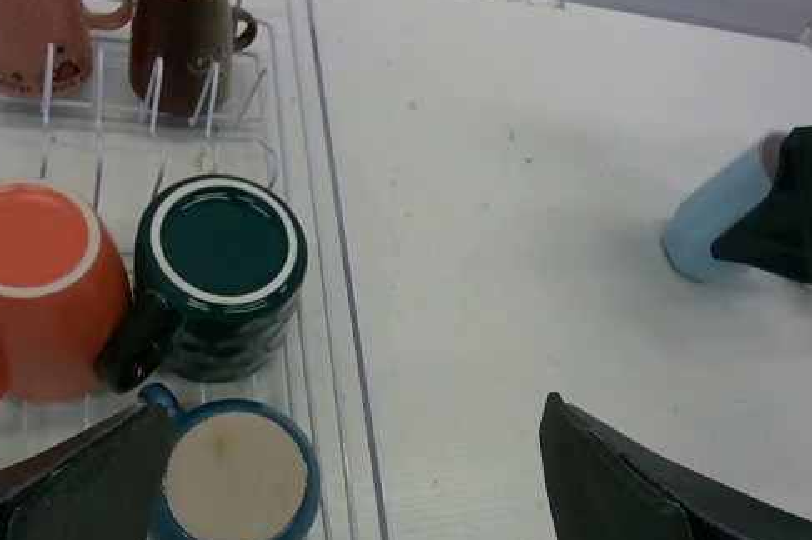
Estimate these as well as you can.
Q1. Which edge of the image, right or left, is the salmon pink cup at <25, 12> closer to than the gripper is?
A1. left

Q2. To put the dark green cup at <220, 262> dead centre, is aiming the camera a bit more to the right the correct fix?
A2. no

Q3. In standard image coordinates, where y grows downward, which of the salmon pink cup at <25, 12> or the dark green cup at <220, 262> has the larger y value?
A3. the dark green cup

Q4. If a second camera were placed far out along the first camera's view direction, facing back at it, which object would it see as more distant, the dark brown cup at <182, 22> or the orange cup at <20, 270>?
A4. the orange cup

Q5. Which direction, right or left, in the camera's frame, would you tell someone to slide the navy cup at <235, 489> so it sits level with the gripper side to side?
A5. right

Q6. Treated as a south-up map, would the salmon pink cup at <25, 12> lie to the south of the navy cup at <235, 489>?
A6. yes

